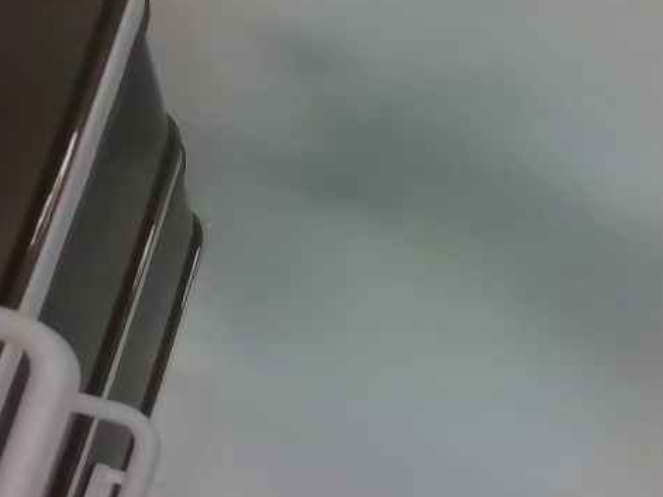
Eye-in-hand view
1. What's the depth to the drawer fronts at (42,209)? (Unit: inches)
7.9 inches.
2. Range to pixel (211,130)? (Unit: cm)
40.5 centimetres.
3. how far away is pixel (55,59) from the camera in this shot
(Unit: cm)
19.5 centimetres.
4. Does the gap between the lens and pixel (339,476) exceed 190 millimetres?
Yep.
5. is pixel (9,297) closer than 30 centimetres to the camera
Yep.
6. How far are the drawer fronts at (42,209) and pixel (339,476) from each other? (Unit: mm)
225 millimetres.
